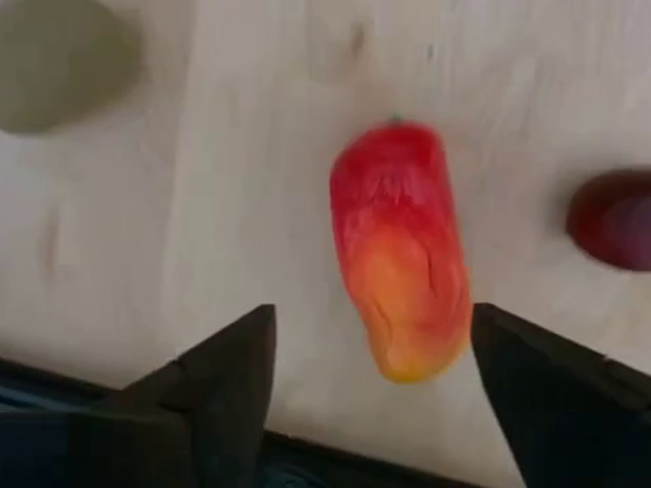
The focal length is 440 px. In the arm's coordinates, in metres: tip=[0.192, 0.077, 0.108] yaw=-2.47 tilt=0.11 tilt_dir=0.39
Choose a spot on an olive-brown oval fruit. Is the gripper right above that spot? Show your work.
Olive-brown oval fruit: pixel (48, 63)
Going straight down, the gripper lands at: (375, 242)
Gap right in the image: about -0.124 m
Gap up in the image: about 0.066 m
Image right, in the arm's axes = (cos(yaw), sin(yaw)) = (cos(-2.47), sin(-2.47)) = (-0.783, -0.622)
Image up, in the arm's axes = (-sin(yaw), cos(yaw)) = (0.622, -0.783)
Move = gap right * image right + gap up * image up = -0.124 * (-0.783, -0.622) + 0.066 * (0.622, -0.783) = (0.138, 0.025) m
Goal = tip + move = (0.192, 0.077) + (0.138, 0.025) = (0.330, 0.102) m
Distance to move = sqrt(0.138^2 + 0.025^2) = 0.140 m
Lined up (within 0.02 m)? 0.140 >= 0.02, so no
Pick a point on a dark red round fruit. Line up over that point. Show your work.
Dark red round fruit: pixel (639, 218)
Going straight down, the gripper lands at: (375, 242)
Gap right in the image: about 0.101 m
Gap up in the image: about 0.009 m
Image right, in the arm's axes = (cos(yaw), sin(yaw)) = (cos(-2.47), sin(-2.47)) = (-0.783, -0.622)
Image up, in the arm's axes = (-sin(yaw), cos(yaw)) = (0.622, -0.783)
Move = gap right * image right + gap up * image up = 0.101 * (-0.783, -0.622) + 0.009 * (0.622, -0.783) = (-0.073, -0.070) m
Goal = tip + move = (0.192, 0.077) + (-0.073, -0.070) = (0.119, 0.007) m
Distance to move = sqrt((-0.073)^2 + (-0.070)^2) = 0.101 m
Lined up already (within 0.02 m)? 0.101 >= 0.02, so no
